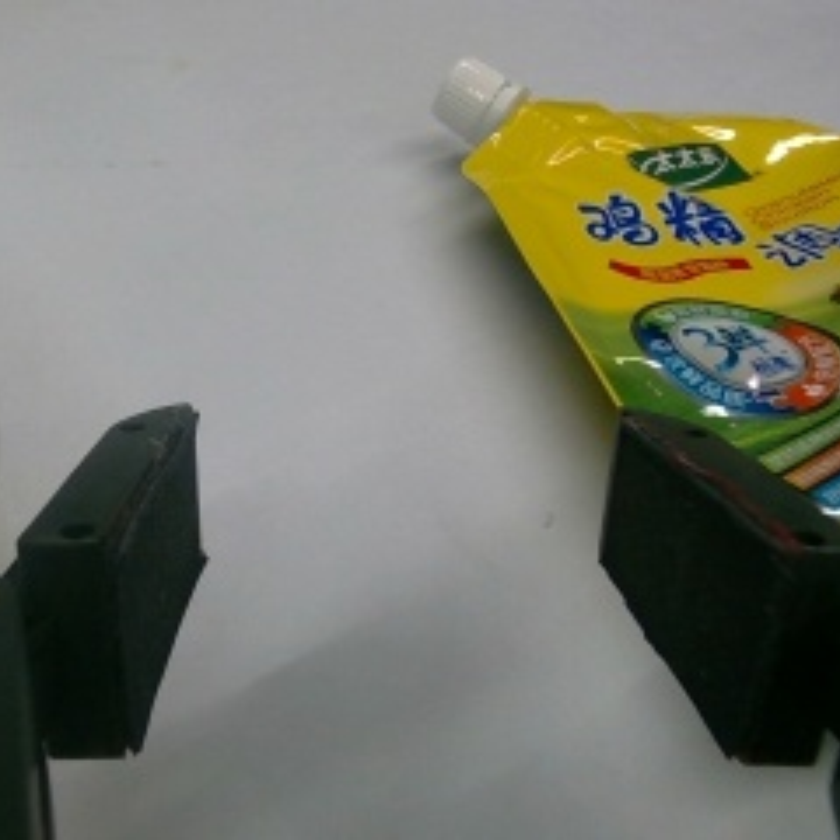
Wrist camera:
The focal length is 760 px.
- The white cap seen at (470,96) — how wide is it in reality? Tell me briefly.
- For the white cap seen at (470,96), the width is 2.1 cm.
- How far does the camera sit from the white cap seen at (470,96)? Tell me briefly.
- The z-distance from the camera to the white cap seen at (470,96) is 21.8 cm.
